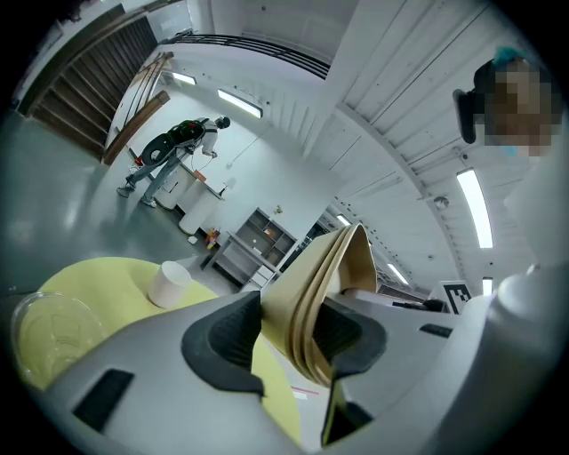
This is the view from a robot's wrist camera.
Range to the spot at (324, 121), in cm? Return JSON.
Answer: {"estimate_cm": 144.7}
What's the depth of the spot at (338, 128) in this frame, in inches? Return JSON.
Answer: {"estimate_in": 62.4}
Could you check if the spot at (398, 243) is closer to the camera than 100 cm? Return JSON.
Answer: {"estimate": false}
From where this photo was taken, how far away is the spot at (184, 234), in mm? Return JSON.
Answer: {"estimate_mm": 1623}
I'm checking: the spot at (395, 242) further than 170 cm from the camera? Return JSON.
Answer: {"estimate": true}
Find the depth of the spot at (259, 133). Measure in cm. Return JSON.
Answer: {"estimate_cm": 233.3}
